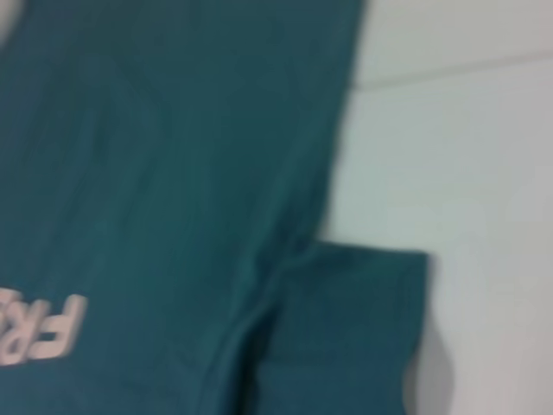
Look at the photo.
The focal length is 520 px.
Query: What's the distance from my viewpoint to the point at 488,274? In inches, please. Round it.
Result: 12 inches
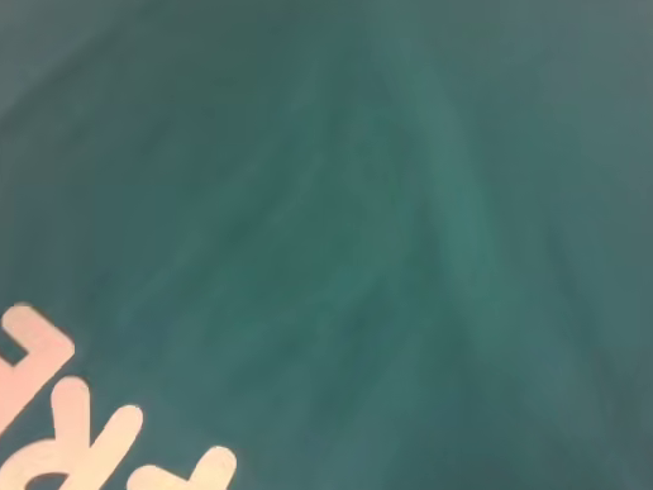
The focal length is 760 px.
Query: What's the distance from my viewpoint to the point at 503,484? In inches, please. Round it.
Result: 10 inches
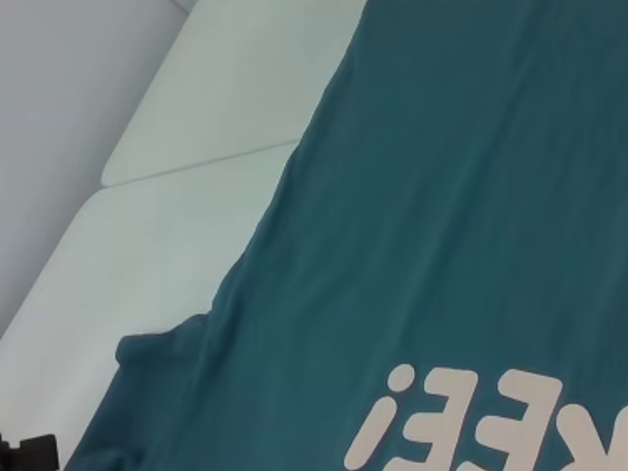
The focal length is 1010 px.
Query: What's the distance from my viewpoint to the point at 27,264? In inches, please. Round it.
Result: 37 inches
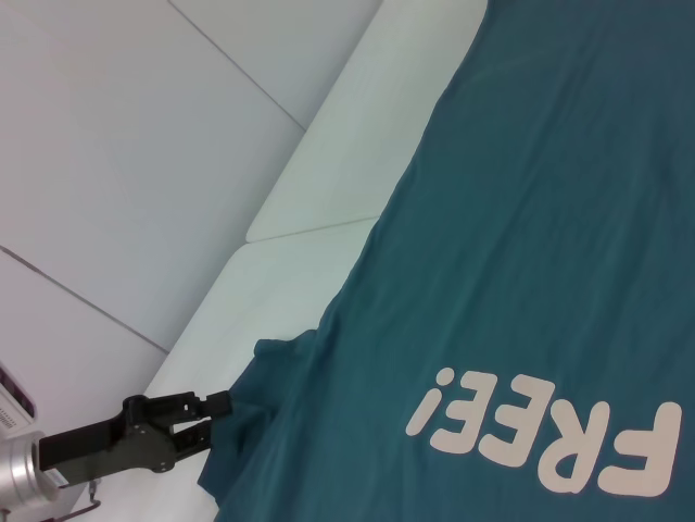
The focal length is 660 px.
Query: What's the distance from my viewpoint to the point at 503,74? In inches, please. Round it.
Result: 25 inches
